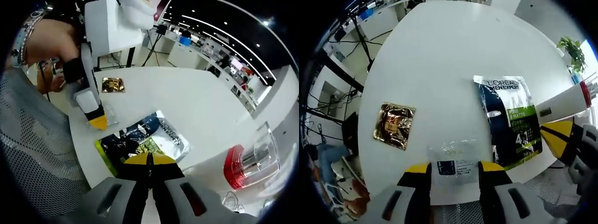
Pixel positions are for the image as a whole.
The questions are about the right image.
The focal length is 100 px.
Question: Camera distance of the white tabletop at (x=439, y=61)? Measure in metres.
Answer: Somewhere near 0.156 metres.

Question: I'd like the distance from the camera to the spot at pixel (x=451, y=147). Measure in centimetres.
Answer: I'd estimate 12.7 centimetres.

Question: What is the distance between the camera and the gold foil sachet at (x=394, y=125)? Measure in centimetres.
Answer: Roughly 12.6 centimetres.

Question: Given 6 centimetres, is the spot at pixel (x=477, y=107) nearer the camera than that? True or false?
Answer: False.

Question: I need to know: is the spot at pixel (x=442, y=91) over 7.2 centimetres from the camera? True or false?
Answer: True.

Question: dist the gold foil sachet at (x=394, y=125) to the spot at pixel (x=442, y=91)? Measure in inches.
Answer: About 3.4 inches, straight-line.

